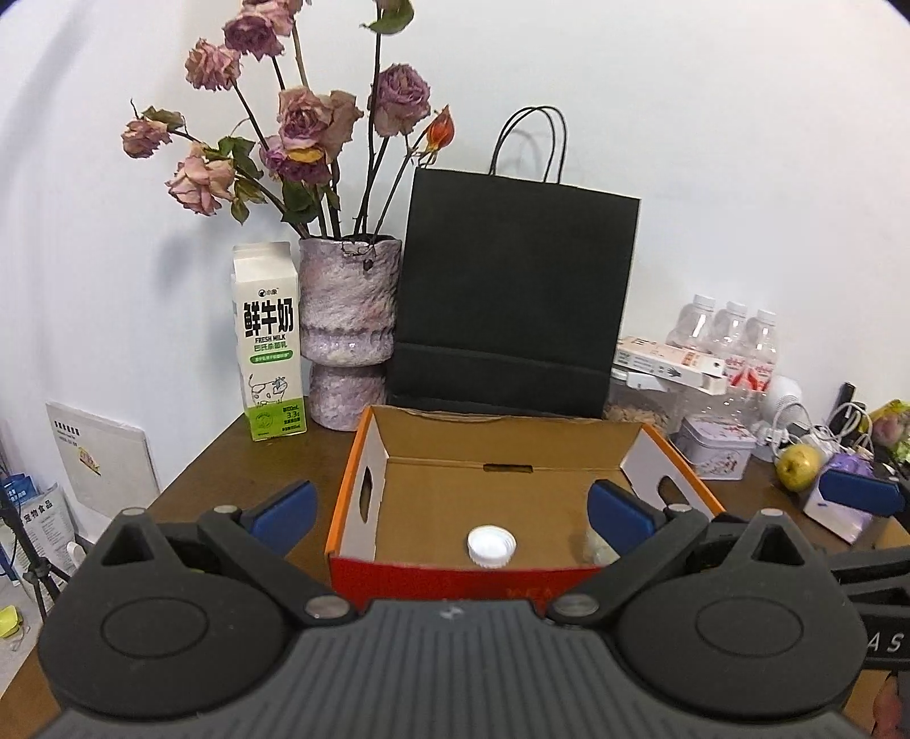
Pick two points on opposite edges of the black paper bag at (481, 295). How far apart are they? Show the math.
True span ≈ 24.8 cm
Edge pixels: (399, 284), (621, 314)
Span in pixels = √((621 − 399)² + (314 − 284)²) = 224 px
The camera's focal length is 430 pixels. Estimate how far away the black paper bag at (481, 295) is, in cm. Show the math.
Depth = focal length × true span / span in pixels = 430 × 24.8 / 224 = 47.6 cm
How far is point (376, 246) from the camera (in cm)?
44.8
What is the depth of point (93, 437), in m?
0.729
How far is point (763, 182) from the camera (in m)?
0.464
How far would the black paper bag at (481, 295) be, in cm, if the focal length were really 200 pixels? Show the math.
Depth = focal length × true span / span in pixels = 200 × 24.8 / 224 = 22.1 cm
